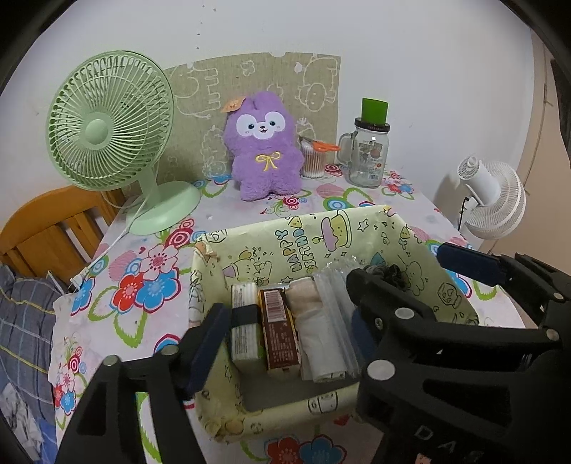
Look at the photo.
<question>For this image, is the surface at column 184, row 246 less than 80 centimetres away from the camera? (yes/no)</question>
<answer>yes</answer>
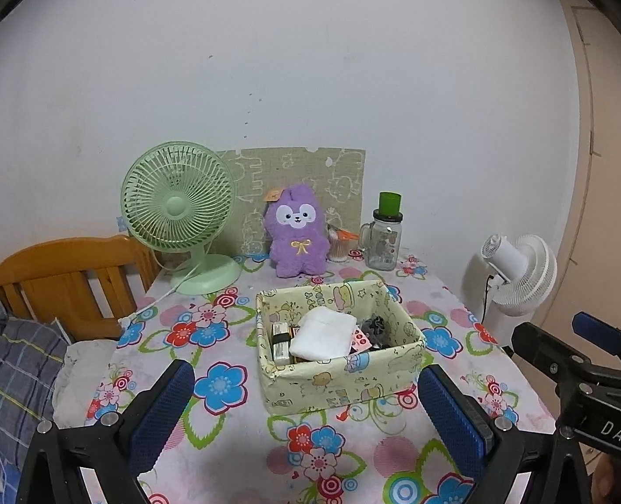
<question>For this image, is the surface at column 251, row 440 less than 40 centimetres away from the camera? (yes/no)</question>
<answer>yes</answer>
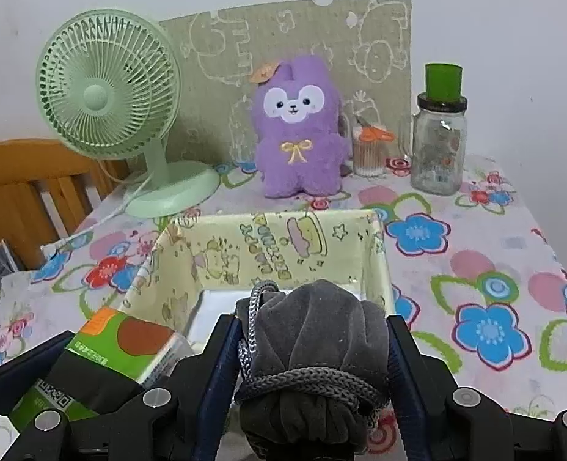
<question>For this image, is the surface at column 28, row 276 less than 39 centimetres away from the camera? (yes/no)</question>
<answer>no</answer>
